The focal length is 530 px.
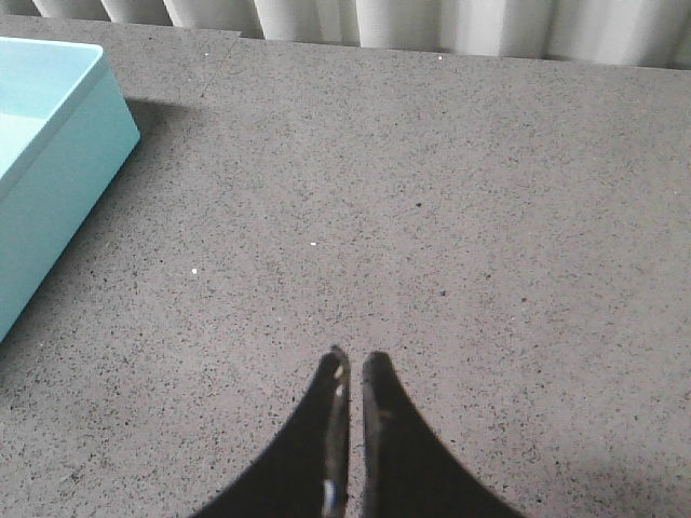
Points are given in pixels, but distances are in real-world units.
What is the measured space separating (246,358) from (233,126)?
0.864 feet

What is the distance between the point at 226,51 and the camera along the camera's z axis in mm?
631

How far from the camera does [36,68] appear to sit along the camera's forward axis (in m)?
0.498

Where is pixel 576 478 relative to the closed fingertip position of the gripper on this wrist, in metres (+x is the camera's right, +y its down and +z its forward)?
(0.139, 0.111, 0.212)

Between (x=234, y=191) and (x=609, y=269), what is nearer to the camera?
(x=609, y=269)

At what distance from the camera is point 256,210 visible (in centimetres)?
48.4

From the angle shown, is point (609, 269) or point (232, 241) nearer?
point (609, 269)

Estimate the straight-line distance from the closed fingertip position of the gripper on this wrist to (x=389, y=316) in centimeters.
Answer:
29.2

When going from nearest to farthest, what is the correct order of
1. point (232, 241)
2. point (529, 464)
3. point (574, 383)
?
point (529, 464)
point (574, 383)
point (232, 241)

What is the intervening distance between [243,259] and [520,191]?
0.811 ft

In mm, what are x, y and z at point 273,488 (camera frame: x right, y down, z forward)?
(-10, 30, 67)

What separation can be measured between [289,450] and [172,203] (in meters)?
0.459

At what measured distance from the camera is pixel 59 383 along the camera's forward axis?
406 millimetres

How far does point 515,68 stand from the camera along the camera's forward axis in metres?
0.550

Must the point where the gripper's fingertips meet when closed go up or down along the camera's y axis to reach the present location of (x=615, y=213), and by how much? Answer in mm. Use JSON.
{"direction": "up", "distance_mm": 60}

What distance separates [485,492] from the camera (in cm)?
6.7

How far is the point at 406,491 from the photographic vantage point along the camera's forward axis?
0.066 meters

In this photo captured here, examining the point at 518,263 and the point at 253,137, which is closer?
the point at 518,263

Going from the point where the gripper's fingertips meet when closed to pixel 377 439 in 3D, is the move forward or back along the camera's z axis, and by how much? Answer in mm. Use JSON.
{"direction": "back", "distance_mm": 38}

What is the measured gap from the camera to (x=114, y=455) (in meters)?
0.370

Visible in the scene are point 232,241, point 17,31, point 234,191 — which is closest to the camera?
point 232,241

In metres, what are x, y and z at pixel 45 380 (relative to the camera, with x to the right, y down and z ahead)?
(-0.233, 0.102, 0.409)

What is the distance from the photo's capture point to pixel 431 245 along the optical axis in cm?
43.9

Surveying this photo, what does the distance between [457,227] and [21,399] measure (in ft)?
1.201

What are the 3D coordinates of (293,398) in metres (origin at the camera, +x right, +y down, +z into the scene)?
(-0.040, 0.108, 0.379)

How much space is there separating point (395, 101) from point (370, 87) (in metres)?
0.036

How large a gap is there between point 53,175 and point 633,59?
553 mm
